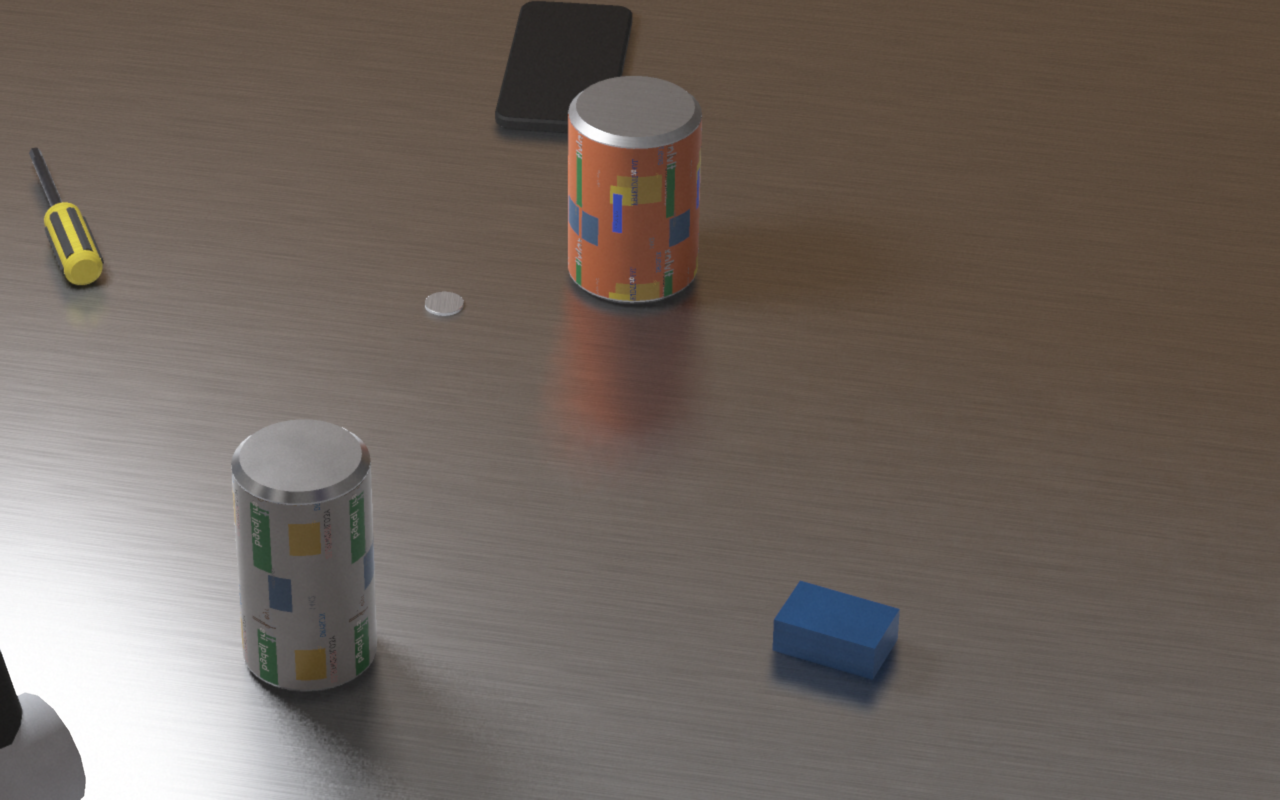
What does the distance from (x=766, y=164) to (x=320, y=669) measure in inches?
21.56

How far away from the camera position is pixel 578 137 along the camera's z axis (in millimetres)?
2014

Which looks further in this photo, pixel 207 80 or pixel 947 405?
pixel 207 80

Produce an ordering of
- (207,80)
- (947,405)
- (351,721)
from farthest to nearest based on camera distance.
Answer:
1. (207,80)
2. (947,405)
3. (351,721)

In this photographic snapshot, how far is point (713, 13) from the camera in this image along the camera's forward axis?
2.335m

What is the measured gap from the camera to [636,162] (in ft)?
6.573

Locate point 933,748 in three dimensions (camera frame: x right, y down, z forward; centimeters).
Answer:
(14.1, 16.7, 175.5)

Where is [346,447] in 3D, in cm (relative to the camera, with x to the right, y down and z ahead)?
(-14.0, 2.3, 174.1)

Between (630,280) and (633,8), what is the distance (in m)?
0.343

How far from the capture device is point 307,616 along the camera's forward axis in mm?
1750

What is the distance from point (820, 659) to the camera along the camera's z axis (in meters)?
1.804

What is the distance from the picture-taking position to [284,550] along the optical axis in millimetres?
1728

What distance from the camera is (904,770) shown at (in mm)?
1742

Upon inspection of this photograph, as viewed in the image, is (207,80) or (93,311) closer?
(93,311)

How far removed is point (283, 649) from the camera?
1.764 m

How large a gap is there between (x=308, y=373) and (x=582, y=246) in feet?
0.566

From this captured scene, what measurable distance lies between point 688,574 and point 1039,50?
58.3cm
